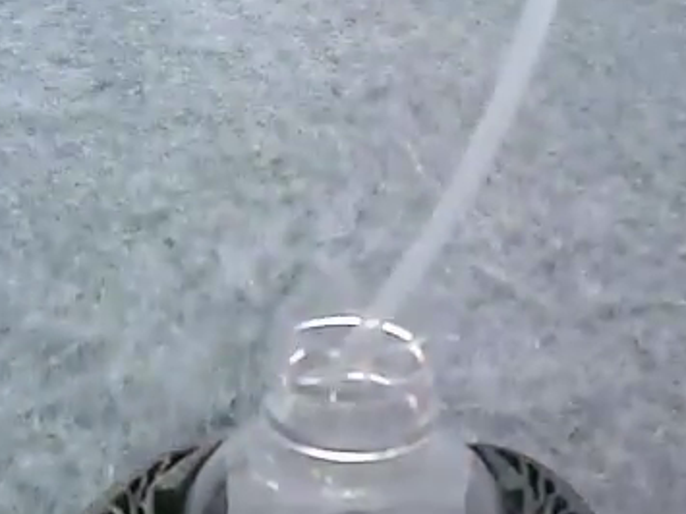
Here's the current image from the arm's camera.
**Question:** How far apart, point to point, are the surface at (x=410, y=285) and the surface at (x=542, y=205) in mm?
**Answer:** 62

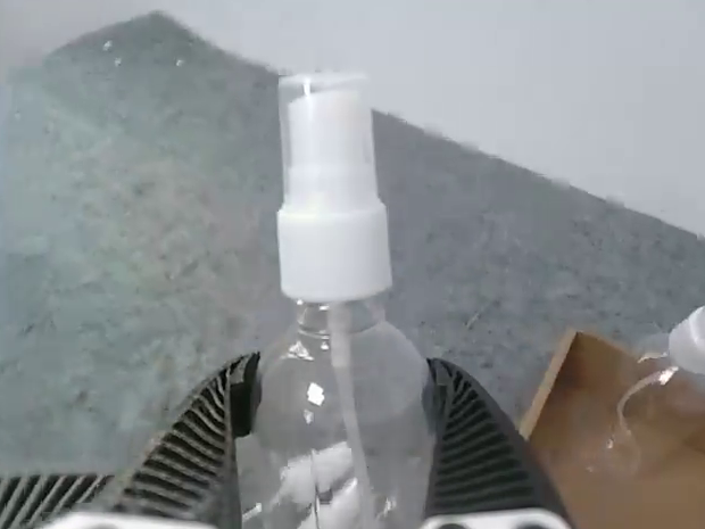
**Question:** How far apart, point to point, are the surface at (x=362, y=223) and the surface at (x=175, y=416) in mm?
**Answer:** 54

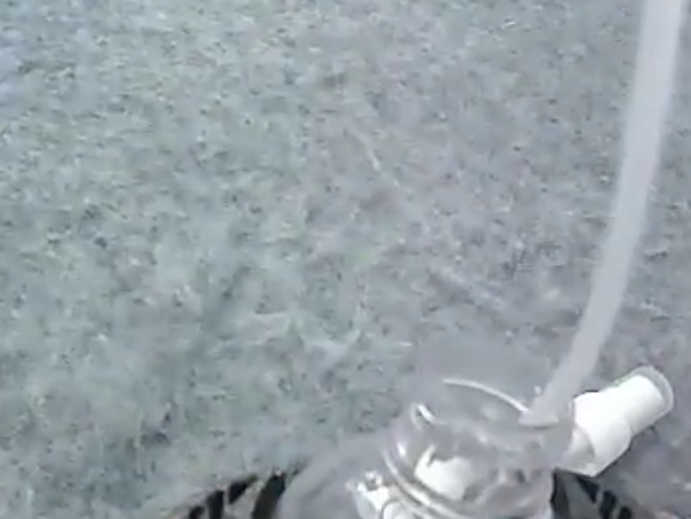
**Question:** How far apart, point to point, are the surface at (x=589, y=509) and the surface at (x=77, y=308) in mm?
**Answer:** 207

